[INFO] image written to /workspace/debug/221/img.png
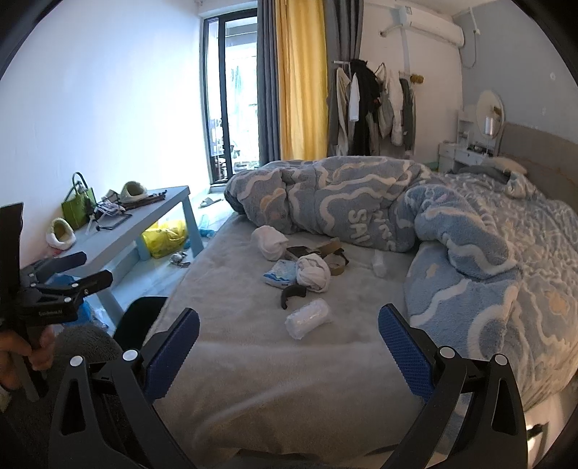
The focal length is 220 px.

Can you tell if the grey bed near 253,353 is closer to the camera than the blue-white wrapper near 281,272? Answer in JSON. {"estimate": true}
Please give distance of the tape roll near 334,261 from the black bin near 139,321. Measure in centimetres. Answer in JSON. {"estimate_cm": 56.0}
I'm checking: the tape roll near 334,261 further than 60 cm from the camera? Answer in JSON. {"estimate": false}
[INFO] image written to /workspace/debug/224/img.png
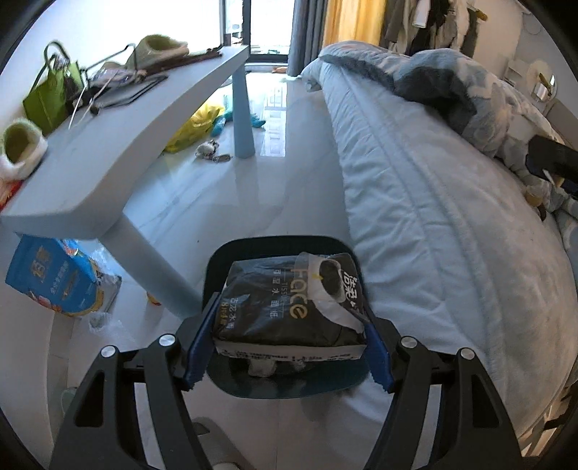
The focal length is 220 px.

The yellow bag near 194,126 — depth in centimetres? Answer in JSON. {"estimate_cm": 85.1}
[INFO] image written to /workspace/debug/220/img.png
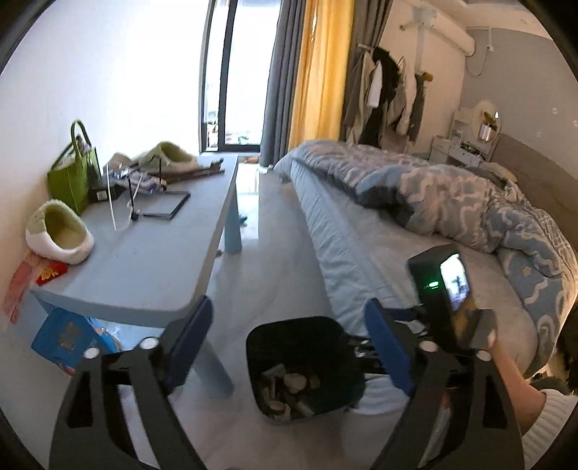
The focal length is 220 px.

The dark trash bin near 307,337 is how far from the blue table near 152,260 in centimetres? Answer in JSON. {"estimate_cm": 39.5}
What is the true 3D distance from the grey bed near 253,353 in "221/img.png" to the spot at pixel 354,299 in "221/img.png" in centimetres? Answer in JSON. {"estimate_cm": 18.8}
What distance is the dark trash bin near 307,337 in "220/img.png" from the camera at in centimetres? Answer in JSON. {"estimate_cm": 51.5}
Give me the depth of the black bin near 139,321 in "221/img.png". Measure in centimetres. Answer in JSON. {"estimate_cm": 50.7}
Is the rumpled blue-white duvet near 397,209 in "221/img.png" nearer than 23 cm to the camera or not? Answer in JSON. {"estimate": false}
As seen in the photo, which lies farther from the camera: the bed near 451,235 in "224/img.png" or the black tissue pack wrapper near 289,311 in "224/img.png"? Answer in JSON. {"estimate": "bed"}
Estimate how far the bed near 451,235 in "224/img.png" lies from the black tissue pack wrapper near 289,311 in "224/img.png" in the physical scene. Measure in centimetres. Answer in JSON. {"estimate_cm": 18.8}
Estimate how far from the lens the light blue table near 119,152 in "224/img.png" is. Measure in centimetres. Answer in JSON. {"estimate_cm": 16.5}
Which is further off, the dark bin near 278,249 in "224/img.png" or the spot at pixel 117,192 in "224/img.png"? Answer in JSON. {"estimate": "dark bin near 278,249 in \"224/img.png\""}
